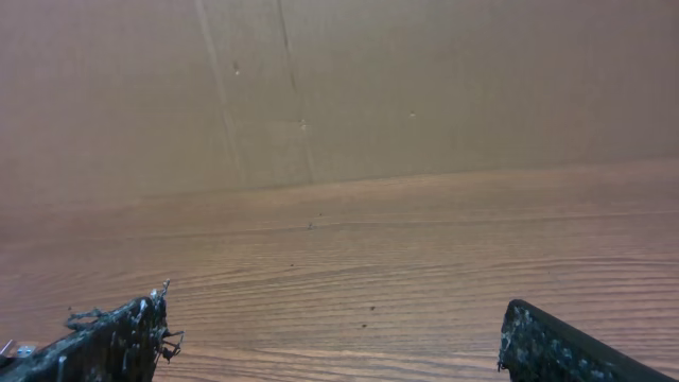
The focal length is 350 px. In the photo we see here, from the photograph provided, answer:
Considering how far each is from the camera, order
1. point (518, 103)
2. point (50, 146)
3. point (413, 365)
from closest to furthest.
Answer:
1. point (413, 365)
2. point (518, 103)
3. point (50, 146)

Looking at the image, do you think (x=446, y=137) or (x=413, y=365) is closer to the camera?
(x=413, y=365)

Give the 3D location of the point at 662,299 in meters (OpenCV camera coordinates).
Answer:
(0.291, 0.099, 0.306)

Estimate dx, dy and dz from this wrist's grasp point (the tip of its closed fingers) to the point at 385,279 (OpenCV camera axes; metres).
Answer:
(0.055, 0.066, 0.292)

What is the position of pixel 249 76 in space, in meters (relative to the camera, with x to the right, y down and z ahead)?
(-0.153, -0.198, 0.605)

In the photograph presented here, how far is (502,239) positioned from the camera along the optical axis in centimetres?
42.0

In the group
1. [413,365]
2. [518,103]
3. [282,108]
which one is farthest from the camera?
[282,108]

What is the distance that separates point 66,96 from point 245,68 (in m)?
0.385

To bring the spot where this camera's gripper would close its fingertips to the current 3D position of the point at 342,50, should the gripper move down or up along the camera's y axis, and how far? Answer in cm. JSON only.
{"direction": "up", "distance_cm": 26.3}

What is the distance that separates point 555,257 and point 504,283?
0.076 meters

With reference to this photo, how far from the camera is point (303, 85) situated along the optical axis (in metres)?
0.597

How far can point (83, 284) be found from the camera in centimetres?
47.2

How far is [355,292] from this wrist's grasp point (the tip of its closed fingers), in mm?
293

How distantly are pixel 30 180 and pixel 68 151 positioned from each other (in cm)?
15.3

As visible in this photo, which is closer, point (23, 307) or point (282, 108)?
point (23, 307)

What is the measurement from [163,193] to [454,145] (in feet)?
1.956

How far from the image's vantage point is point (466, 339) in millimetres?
301

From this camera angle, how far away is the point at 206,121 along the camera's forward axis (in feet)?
2.137

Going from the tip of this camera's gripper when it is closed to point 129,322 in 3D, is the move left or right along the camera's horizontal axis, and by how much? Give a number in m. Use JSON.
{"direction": "left", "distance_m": 0.047}

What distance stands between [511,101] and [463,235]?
0.261 metres

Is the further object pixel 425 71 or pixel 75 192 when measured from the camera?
pixel 75 192

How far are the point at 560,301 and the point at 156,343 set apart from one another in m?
0.352

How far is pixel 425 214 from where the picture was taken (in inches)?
19.63

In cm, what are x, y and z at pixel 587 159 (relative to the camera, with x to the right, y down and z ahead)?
(41.8, -4.9, 57.0)

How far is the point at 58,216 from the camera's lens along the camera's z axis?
2.370 feet

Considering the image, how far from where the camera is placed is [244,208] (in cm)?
61.4

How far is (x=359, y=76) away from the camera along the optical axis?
0.576m
